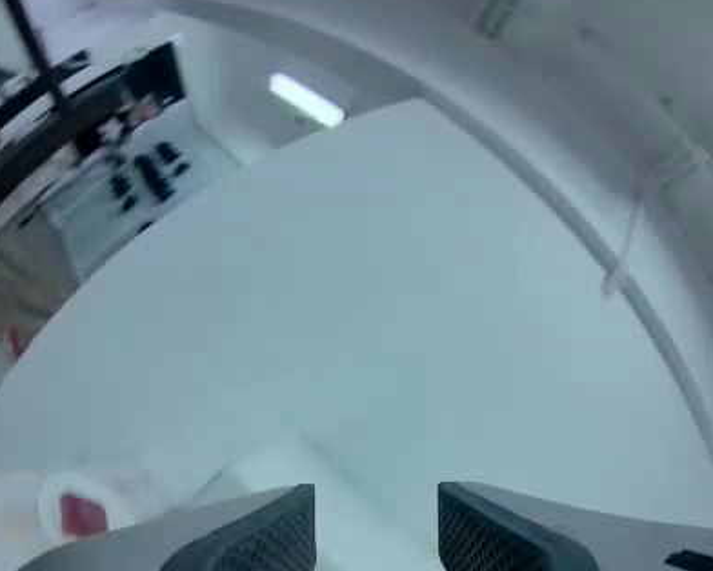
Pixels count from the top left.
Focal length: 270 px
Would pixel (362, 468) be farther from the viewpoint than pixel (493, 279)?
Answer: no
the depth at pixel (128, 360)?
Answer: roughly 47.0 cm
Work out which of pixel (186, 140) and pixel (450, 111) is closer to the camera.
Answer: pixel (450, 111)
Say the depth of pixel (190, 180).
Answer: roughly 311.1 cm
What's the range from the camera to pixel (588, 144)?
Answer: roughly 119.3 cm
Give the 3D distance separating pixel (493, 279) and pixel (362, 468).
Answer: roughly 56.2 cm
